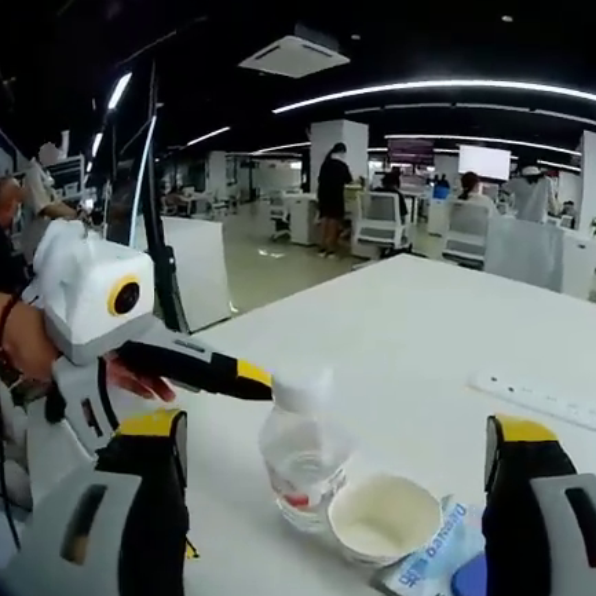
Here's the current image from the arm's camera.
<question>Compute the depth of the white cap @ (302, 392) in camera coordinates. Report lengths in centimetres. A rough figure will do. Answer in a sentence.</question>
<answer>Relative to the camera, the white cap @ (302, 392) sits at a depth of 14 cm.</answer>
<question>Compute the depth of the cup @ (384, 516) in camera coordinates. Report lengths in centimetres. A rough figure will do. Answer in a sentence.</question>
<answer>Relative to the camera, the cup @ (384, 516) sits at a depth of 17 cm.</answer>
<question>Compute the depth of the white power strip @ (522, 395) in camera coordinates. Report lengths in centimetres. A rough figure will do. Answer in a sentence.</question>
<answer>Relative to the camera, the white power strip @ (522, 395) sits at a depth of 34 cm.</answer>
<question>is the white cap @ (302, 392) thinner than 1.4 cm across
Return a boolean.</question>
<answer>false</answer>
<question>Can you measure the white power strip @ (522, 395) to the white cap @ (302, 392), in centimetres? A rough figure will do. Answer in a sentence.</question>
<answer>The real-world distance between the white power strip @ (522, 395) and the white cap @ (302, 392) is approximately 37 cm.</answer>
